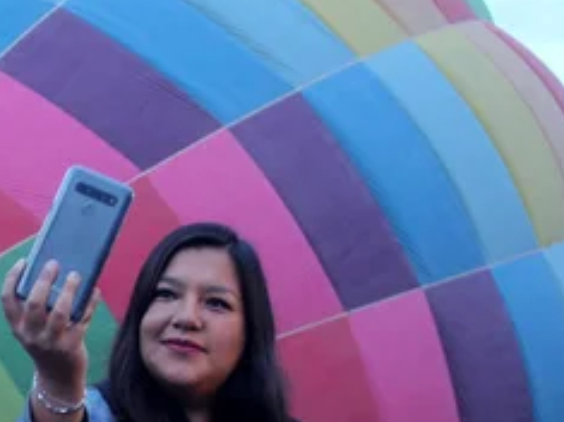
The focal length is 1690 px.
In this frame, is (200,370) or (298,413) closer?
(200,370)

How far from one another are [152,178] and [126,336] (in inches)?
111

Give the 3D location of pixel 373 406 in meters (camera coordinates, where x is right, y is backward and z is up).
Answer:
(0.29, -5.40, -0.62)

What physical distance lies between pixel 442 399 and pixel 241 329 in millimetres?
3258

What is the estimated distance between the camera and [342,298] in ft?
17.7

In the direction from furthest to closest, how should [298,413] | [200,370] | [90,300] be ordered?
[298,413] → [200,370] → [90,300]

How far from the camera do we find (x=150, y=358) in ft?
7.75

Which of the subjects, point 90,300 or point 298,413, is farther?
point 298,413

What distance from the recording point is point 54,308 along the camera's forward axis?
1984 millimetres

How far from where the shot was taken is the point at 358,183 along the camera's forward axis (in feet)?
18.3

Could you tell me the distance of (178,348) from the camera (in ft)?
7.77

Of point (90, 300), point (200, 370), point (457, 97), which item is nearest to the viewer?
point (90, 300)

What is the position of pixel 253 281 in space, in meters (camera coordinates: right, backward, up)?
(-0.04, -2.49, -0.10)

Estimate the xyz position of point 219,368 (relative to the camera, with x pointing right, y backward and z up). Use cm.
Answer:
(-9, -240, -22)

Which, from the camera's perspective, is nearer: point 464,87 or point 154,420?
point 154,420

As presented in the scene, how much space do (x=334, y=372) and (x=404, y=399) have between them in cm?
31

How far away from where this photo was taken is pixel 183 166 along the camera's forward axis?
526cm

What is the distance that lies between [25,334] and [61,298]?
0.21 ft

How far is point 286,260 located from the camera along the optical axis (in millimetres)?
5326

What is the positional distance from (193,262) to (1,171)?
2676 millimetres

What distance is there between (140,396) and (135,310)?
14 centimetres

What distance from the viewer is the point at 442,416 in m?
5.62

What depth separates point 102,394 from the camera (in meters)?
2.35
